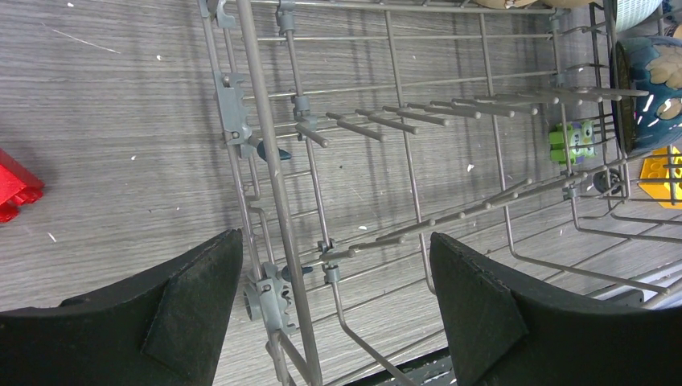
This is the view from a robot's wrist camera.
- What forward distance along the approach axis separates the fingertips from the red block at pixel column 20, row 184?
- 44 mm forward.
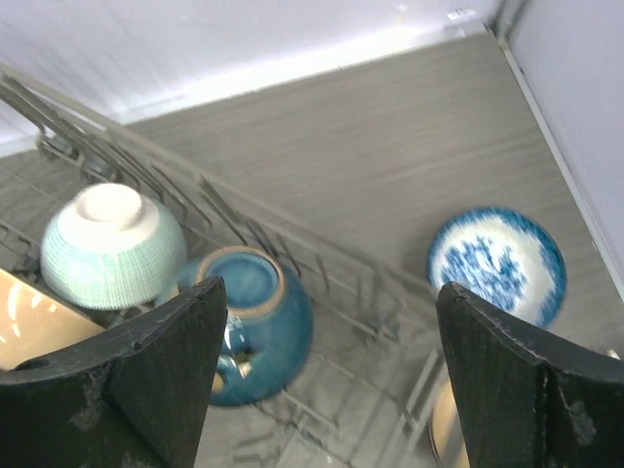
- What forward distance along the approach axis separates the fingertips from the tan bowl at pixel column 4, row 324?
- 61 mm forward.
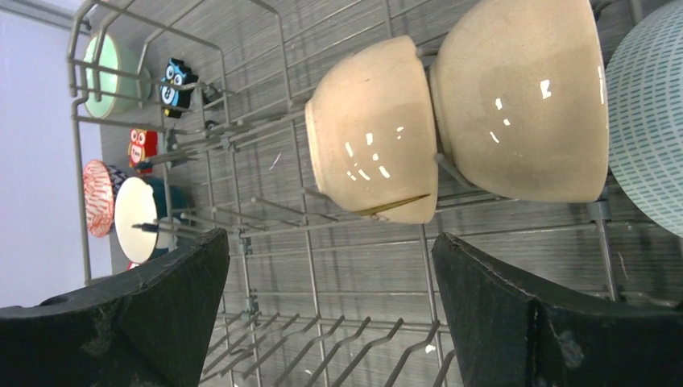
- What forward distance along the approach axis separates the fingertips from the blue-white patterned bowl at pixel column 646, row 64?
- 42 mm forward.
